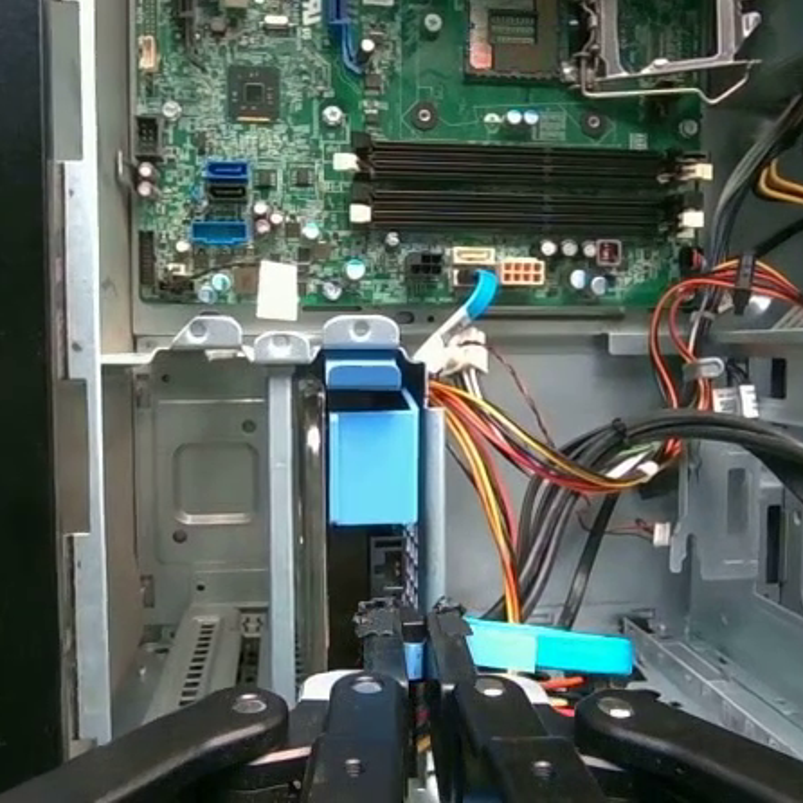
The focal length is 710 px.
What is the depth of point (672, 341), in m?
0.315
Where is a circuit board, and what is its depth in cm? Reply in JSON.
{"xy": [424, 63], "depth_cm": 30.4}
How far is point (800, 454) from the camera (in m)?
0.230
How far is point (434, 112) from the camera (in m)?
0.303
